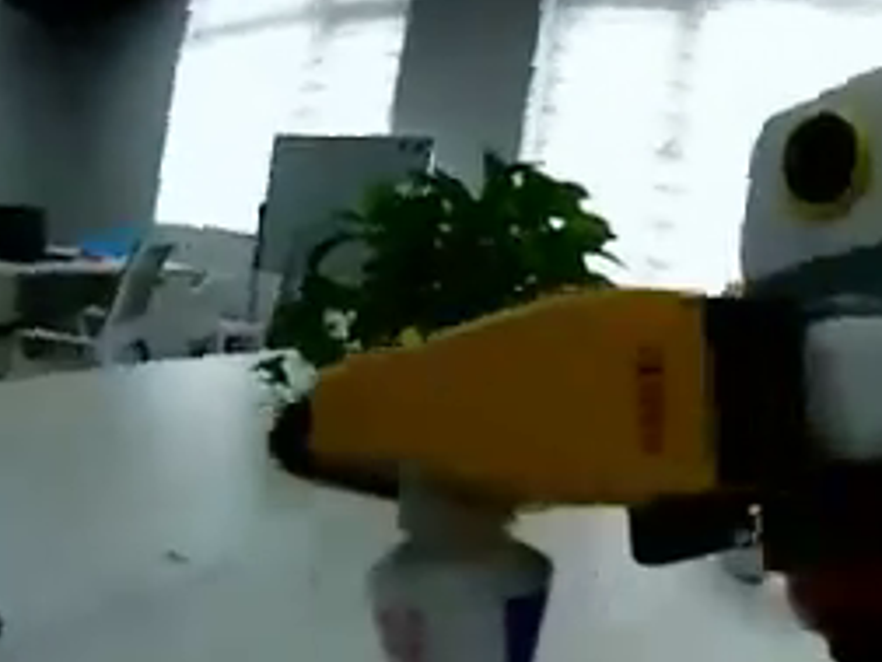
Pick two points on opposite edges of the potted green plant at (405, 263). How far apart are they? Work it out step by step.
True size ≈ 40.6 cm
Edge pixels: (280, 306), (585, 203)
Apparent size = √((585 - 280)² + (306 - 203)²) = 322 px
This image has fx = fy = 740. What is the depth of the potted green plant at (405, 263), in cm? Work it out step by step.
Depth = focal length × true size / apparent size = 740 × 40.6 / 322 = 93.3 cm
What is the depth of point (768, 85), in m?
2.122
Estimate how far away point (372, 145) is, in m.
2.735
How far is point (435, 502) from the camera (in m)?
0.094
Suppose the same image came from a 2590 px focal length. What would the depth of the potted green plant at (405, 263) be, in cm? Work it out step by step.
Depth = focal length × true size / apparent size = 2590 × 40.6 / 322 = 326.6 cm
